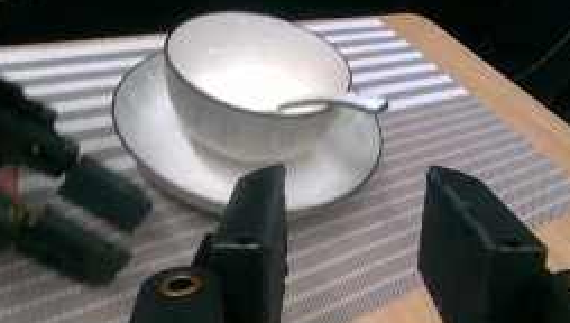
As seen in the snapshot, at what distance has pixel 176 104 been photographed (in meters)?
0.288

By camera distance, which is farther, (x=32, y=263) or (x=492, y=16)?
(x=492, y=16)

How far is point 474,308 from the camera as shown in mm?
74

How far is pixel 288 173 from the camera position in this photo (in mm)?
327

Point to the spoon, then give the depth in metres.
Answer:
[333,104], 0.274 metres

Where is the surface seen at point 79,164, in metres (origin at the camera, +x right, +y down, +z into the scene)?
(-0.095, 0.002, 0.230)

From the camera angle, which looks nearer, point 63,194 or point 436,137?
point 63,194

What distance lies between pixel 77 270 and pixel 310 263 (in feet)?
0.433

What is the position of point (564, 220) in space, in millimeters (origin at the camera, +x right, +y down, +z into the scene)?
(212, 45, 357)

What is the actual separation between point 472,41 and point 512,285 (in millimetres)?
1516

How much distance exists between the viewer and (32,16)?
1.187 meters

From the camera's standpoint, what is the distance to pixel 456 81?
1.600 ft

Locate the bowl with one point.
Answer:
[241, 75]

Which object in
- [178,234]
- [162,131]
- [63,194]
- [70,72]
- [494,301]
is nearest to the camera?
[494,301]

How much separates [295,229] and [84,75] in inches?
8.12

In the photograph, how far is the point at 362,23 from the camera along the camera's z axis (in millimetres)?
544

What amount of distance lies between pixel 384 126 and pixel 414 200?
85mm

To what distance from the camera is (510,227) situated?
2.91 inches

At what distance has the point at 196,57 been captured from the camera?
321mm
